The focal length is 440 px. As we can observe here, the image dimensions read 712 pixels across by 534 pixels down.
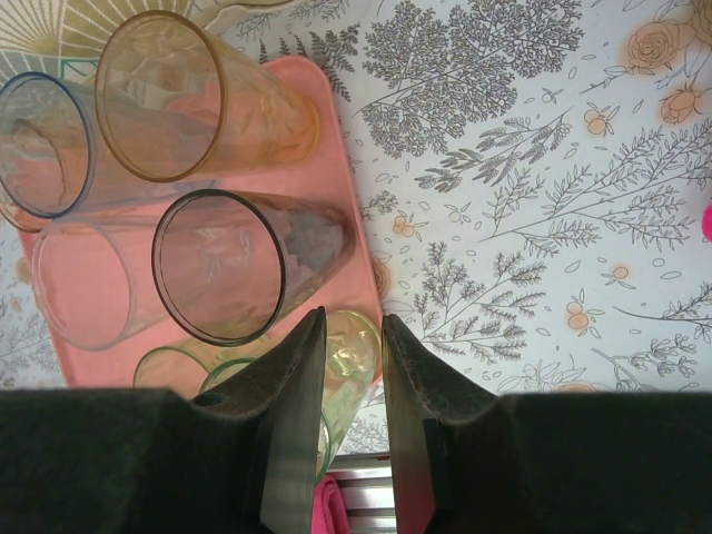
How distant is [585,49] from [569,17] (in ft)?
0.075

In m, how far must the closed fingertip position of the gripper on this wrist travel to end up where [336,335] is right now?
0.149

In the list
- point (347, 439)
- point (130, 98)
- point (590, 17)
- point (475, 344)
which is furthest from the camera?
point (347, 439)

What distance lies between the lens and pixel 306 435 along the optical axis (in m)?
0.095

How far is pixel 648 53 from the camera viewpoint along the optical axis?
264 mm

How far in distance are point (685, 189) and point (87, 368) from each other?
1.863 feet

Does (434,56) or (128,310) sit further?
(434,56)

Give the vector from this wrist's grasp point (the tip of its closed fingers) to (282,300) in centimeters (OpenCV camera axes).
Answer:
(-3.6, -0.2, 6.6)

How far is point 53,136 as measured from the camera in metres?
0.256

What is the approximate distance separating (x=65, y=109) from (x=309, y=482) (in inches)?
9.91

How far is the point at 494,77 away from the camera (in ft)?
0.968

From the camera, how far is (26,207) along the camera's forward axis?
265 mm

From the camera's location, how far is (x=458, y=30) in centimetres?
29.7

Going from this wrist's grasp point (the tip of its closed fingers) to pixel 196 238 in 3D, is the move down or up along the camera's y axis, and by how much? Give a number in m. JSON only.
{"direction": "up", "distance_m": 0.034}

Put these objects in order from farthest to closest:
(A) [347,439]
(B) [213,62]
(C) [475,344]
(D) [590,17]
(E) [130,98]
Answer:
(A) [347,439] → (C) [475,344] → (D) [590,17] → (E) [130,98] → (B) [213,62]

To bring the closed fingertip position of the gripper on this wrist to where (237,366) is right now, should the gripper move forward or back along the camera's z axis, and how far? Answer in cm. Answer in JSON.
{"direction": "forward", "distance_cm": 8.2}

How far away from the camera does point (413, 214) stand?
0.330 meters

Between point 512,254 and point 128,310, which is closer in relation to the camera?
point 128,310

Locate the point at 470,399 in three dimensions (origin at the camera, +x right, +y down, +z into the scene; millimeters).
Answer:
(20, 23, 76)

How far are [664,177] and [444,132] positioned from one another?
0.468ft

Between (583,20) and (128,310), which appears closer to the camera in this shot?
(128,310)

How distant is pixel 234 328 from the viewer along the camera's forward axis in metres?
0.237

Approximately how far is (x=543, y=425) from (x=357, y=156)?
1.044 feet

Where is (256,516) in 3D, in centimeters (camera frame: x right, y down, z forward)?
(-1.5, 3.7, 6.3)

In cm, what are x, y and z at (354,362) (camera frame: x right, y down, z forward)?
(-0.2, 6.3, 28.5)

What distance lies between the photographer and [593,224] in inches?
11.45

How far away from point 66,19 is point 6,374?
0.462 m
